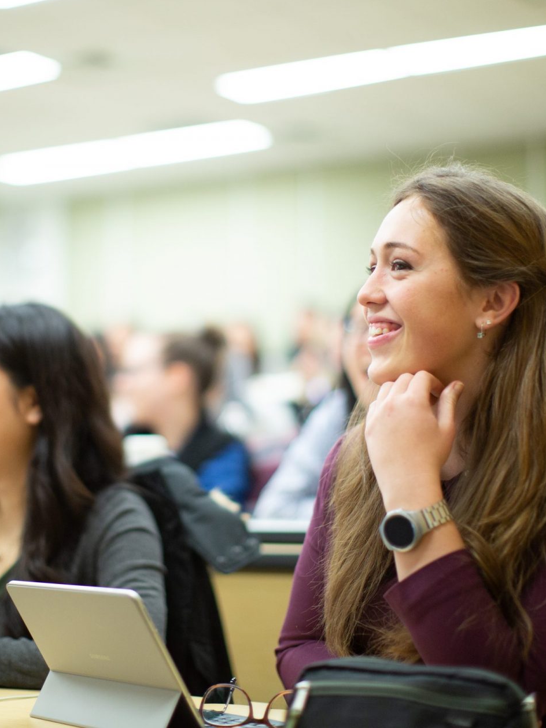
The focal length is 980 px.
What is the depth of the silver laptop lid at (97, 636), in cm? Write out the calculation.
Endpoints: (8, 584), (187, 691)
Actual size ~ 27.4 cm
Apparent size = sqrt((187 - 8)**2 + (691 - 584)**2) = 209 px
Distance from the camera = focal length * actual size / apparent size = 980 * 27.4 / 209 = 128.5 cm
